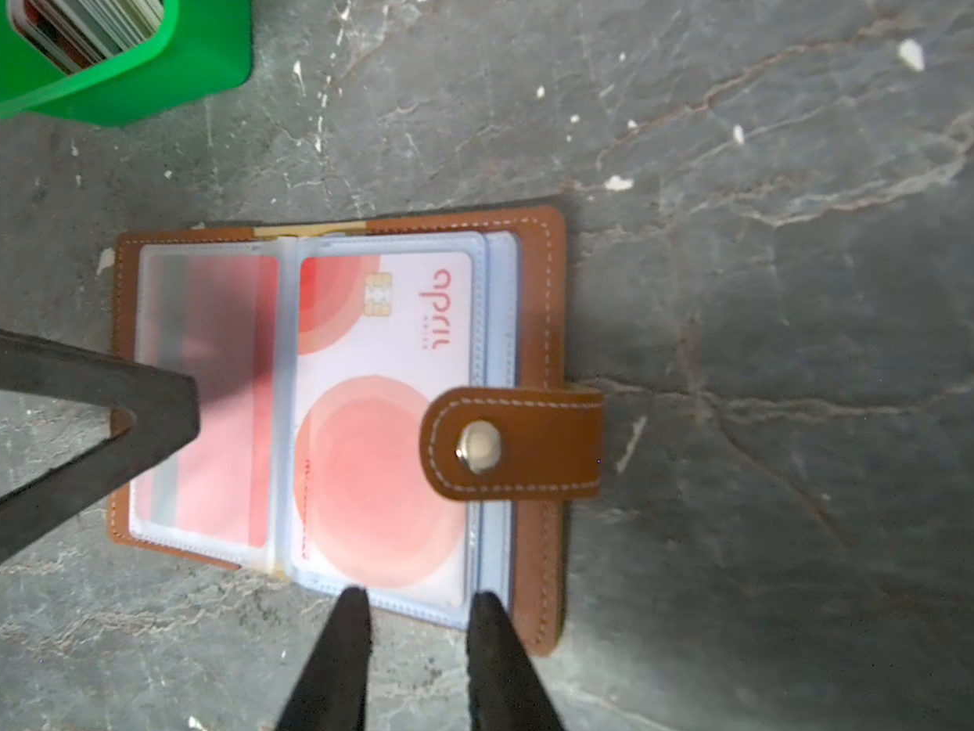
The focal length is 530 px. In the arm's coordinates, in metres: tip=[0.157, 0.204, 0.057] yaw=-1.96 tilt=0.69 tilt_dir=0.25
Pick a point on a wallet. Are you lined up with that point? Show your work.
Wallet: at (391, 455)
Where the gripper would land if it went straight down: (489, 539)
Offset right in the picture ≈ -0.027 m
Offset up in the picture ≈ 0.018 m
Picture right, in the arm's axes = (cos(yaw), sin(yaw)) = (cos(-1.96), sin(-1.96)) = (-0.379, -0.925)
Picture up, in the arm's axes = (-sin(yaw), cos(yaw)) = (0.925, -0.379)
Move = offset right × picture right + offset up × picture up = -0.027 × (-0.379, -0.925) + 0.018 × (0.925, -0.379) = (0.027, 0.018) m
Target = tip + move = (0.157, 0.204) + (0.027, 0.018) = (0.184, 0.222) m
Length of the move = √(0.027² + 0.018²) = 0.032 m
Lined up (within 0.02 m)? 0.032 ≥ 0.02, so no
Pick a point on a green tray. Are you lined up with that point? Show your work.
Green tray: at (193, 60)
Where the gripper would land if it went straight down: (489, 539)
Offset right in the picture ≈ -0.086 m
Offset up in the picture ≈ 0.128 m
Picture right, in the arm's axes = (cos(yaw), sin(yaw)) = (cos(-1.96), sin(-1.96)) = (-0.379, -0.925)
Picture up, in the arm's axes = (-sin(yaw), cos(yaw)) = (0.925, -0.379)
Move = offset right × picture right + offset up × picture up = -0.086 × (-0.379, -0.925) + 0.128 × (0.925, -0.379) = (0.151, 0.031) m
Target = tip + move = (0.157, 0.204) + (0.151, 0.031) = (0.308, 0.235) m
Length of the move = √(0.151² + 0.031²) = 0.154 m
Lined up (within 0.02 m)? 0.154 ≥ 0.02, so no
